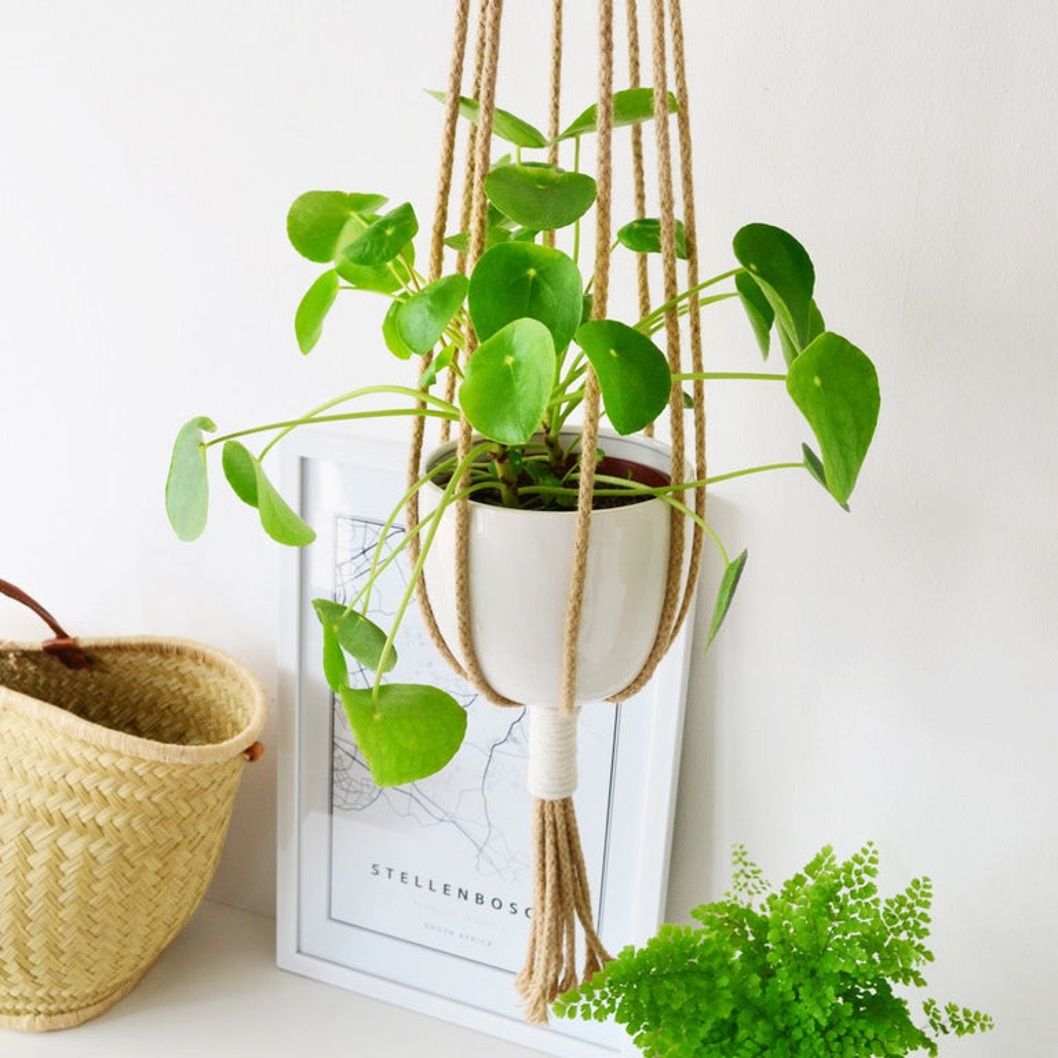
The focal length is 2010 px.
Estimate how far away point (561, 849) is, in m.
1.236
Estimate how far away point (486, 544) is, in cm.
111.4
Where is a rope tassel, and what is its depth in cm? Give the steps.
Position in the image: (555, 871)
Edge pixels: (544, 1022), (555, 708)
Span in the image = sqrt((555 - 544)**2 + (1022 - 708)**2) = 314 px
Physical span ~ 19.4 cm
Depth = focal length * physical span / span in the image = 2010 * 19.4 / 314 = 124.2 cm
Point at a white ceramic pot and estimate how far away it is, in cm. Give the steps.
Position in the image: (542, 586)
Edge pixels: (442, 633), (668, 539)
Span in the image = sqrt((668 - 442)**2 + (633 - 539)**2) = 245 px
Physical span ~ 13.7 cm
Depth = focal length * physical span / span in the image = 2010 * 13.7 / 245 = 112.4 cm
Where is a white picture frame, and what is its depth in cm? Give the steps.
Position in the image: (442, 831)
Edge pixels: (288, 451), (564, 1057)
Span in the image = sqrt((564 - 288)**2 + (1057 - 451)**2) = 666 px
Physical span ~ 52.4 cm
Depth = focal length * physical span / span in the image = 2010 * 52.4 / 666 = 158.1 cm
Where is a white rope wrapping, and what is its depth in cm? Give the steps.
Position in the image: (553, 752)
Edge pixels: (553, 706), (553, 799)
Span in the image = 799 - 706 = 93 px
Physical span ~ 5.7 cm
Depth = focal length * physical span / span in the image = 2010 * 5.7 / 93 = 123.2 cm
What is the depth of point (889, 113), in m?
1.303
